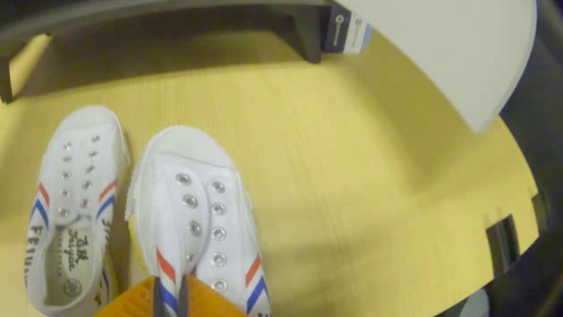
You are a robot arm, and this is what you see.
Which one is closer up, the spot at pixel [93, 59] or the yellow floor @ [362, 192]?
the yellow floor @ [362, 192]
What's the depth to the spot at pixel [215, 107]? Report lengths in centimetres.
roughly 30.8 cm
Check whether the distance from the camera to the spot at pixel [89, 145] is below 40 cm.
yes
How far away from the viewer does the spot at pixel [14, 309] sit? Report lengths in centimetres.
roughly 13.2 cm
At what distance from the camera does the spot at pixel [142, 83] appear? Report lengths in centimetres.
roughly 31.7 cm
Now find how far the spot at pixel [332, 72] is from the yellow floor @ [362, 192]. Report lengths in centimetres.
roughly 19.9 cm
